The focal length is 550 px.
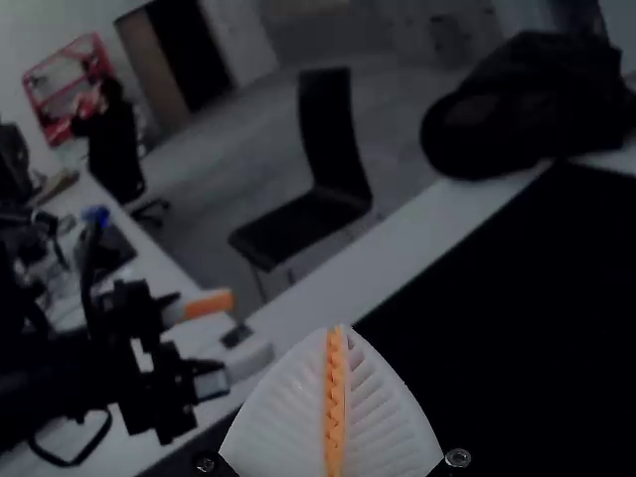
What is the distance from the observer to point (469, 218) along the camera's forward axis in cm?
85.9

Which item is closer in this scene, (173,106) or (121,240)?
(121,240)

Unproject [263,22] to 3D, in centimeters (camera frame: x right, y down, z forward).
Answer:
(-84.0, -309.6, 690.7)

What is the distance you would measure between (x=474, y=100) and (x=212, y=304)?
642 millimetres

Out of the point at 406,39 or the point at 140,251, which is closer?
the point at 140,251

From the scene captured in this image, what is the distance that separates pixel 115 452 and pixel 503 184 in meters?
0.759

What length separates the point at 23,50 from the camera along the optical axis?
16.960 ft

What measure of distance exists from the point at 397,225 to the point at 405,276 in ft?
0.551

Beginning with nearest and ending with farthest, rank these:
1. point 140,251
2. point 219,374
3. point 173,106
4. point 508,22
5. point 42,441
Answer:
1. point 219,374
2. point 42,441
3. point 140,251
4. point 508,22
5. point 173,106

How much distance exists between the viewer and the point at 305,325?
78.9cm

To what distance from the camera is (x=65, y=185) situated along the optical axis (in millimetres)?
2611

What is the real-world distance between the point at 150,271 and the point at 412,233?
63.1 centimetres

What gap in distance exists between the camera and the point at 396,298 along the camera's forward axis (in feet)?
2.416

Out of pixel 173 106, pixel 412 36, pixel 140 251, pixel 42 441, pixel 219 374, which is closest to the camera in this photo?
pixel 219 374

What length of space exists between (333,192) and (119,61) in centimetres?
564.7

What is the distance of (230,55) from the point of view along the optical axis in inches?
272.84

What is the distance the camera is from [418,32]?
490.4 centimetres

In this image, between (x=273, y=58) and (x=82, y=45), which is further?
(x=273, y=58)

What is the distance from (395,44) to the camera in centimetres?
528.9

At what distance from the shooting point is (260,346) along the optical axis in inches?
13.15

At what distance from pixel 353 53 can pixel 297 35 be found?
1005 mm

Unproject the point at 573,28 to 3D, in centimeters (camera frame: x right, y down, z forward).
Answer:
(206.9, -183.6, 376.7)

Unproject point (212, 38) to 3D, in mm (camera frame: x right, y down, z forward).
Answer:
(-1511, -2814, 6728)
